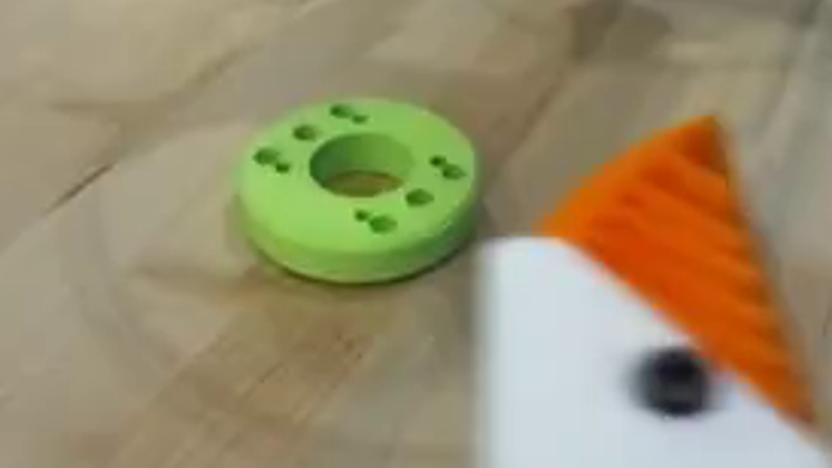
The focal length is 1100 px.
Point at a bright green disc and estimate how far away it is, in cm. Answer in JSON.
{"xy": [356, 174], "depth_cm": 42.9}
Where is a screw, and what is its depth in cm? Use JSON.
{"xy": [672, 387], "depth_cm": 11.0}
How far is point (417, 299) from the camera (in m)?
0.385
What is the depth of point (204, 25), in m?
0.516
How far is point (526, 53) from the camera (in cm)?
51.6
